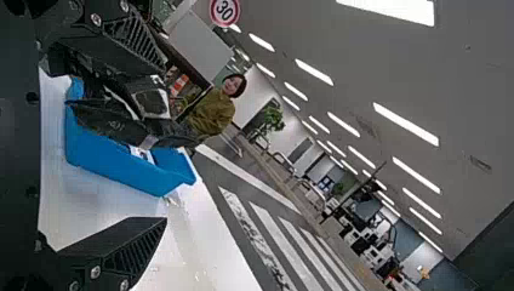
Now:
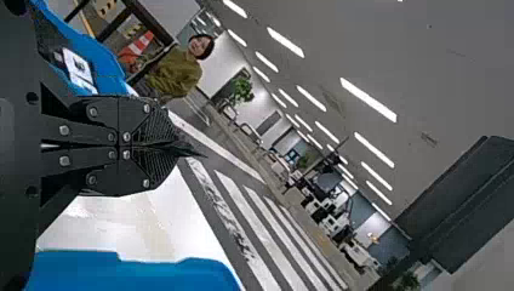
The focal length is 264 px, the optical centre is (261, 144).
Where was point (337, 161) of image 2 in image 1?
[376, 188]
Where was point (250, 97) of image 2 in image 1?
[280, 126]
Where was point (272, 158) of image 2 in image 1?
[305, 186]
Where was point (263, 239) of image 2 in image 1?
[303, 275]
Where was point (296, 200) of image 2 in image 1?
[334, 231]
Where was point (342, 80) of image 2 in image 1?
[375, 105]
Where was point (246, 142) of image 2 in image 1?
[279, 171]
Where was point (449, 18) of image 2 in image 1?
[489, 38]
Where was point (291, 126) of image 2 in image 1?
[323, 152]
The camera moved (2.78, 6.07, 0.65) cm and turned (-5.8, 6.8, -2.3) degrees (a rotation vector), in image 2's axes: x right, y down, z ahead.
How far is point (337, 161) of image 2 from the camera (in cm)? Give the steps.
Match in image 1: (376, 188)
Lens distortion: small
Without the rotation = (376, 188) rotated by (5.8, -6.8, 2.3) degrees = (338, 163)
Shift in y = 163 - 161 = 2 px, too small to triangulate
Depth ≈ 724.0 cm
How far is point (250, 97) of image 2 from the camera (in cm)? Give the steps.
Match in image 1: (280, 126)
Lens distortion: small
Without the rotation = (280, 126) rotated by (5.8, -6.8, 2.3) degrees = (250, 99)
Shift in y = 99 - 97 = 2 px, too small to triangulate
Depth ≈ 783.4 cm
